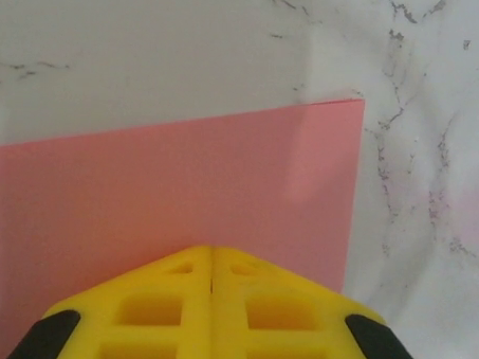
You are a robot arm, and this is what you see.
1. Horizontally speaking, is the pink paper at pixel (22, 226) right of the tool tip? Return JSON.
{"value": false}
